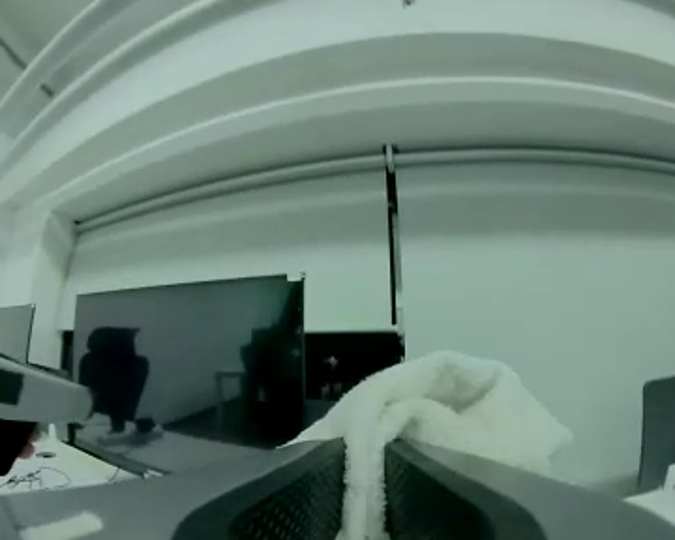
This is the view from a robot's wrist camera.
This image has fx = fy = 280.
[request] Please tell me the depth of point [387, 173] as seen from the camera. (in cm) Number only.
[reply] 83.8
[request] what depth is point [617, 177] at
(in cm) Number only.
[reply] 63.4
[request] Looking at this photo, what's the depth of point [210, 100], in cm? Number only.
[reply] 84.0
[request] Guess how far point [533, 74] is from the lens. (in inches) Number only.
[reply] 25.1
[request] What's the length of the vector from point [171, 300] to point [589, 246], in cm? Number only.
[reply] 98.1
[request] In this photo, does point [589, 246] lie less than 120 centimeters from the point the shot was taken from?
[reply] yes
